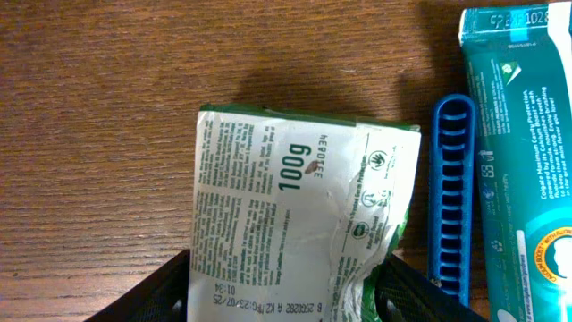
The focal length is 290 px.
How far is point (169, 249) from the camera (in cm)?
10.4
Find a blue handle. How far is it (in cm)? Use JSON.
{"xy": [453, 138], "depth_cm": 8.5}
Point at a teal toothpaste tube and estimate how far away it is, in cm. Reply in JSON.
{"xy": [515, 40], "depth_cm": 8.0}
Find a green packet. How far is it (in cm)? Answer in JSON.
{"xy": [305, 174], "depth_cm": 6.7}
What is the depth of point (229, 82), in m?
0.096
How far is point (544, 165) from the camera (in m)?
0.077
